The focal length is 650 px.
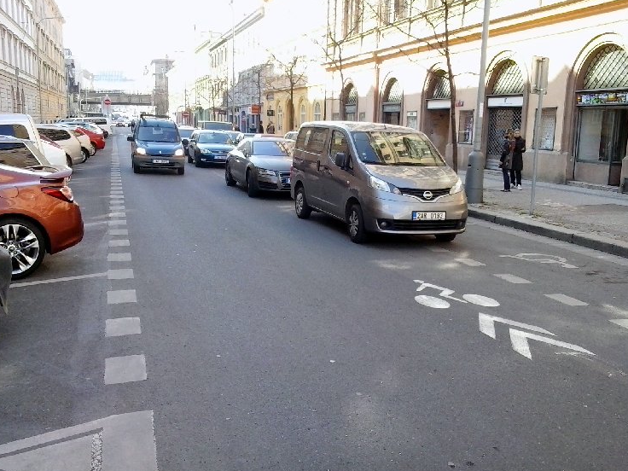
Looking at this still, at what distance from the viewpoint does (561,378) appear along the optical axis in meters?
4.68

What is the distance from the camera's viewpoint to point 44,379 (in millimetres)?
4505

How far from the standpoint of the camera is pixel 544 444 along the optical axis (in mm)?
3690

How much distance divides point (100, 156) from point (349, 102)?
539 inches

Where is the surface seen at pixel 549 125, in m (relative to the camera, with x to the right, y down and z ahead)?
(7.26, -3.40, 20.08)

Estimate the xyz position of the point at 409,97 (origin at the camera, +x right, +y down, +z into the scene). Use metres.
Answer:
(4.24, -6.08, 28.81)

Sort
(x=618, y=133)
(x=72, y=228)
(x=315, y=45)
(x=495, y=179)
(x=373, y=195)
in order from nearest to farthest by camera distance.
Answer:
(x=72, y=228) < (x=373, y=195) < (x=618, y=133) < (x=495, y=179) < (x=315, y=45)

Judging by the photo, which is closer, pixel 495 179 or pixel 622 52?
pixel 622 52

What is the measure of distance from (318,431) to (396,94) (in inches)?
1116

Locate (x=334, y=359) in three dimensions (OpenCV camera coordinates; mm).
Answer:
(152, 939, 4951)

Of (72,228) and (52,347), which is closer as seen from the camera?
(52,347)

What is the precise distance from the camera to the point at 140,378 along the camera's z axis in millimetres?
4536

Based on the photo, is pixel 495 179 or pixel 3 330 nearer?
pixel 3 330

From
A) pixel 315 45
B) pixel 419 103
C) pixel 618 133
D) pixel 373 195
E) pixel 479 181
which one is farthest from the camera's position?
pixel 315 45

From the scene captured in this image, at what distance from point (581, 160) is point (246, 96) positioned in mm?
49802

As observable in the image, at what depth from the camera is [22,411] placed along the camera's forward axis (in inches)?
157

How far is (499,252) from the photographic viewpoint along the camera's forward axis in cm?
985

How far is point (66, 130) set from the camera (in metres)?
25.6

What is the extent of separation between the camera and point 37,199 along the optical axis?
24.4ft

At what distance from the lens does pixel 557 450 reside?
3.62 m

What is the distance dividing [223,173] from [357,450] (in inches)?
832

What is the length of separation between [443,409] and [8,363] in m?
3.13

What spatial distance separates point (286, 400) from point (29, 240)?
181 inches
